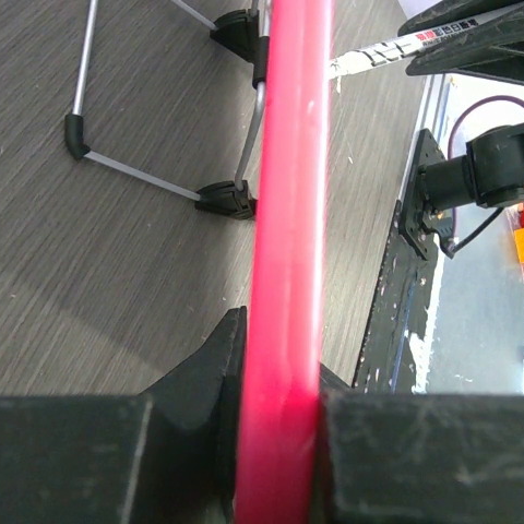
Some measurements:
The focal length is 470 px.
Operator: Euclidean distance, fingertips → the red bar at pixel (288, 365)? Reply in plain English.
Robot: From the fingertips, the distance to the red bar at pixel (288, 365) comes to 0.085 metres.
